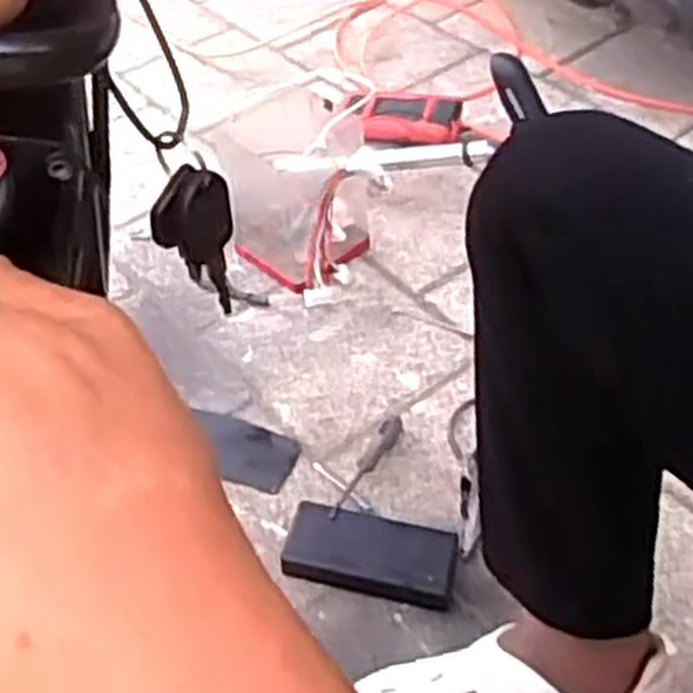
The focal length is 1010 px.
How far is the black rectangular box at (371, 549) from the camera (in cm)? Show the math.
Opposite edges: (285, 537), (455, 575)
Actual size: about 17.2 cm
Size in the image = sqrt((455 - 285)^2 + (575 - 537)^2) = 174 px
Depth = focal length * actual size / size in the image = 1010 * 17.2 / 174 = 99.8 cm
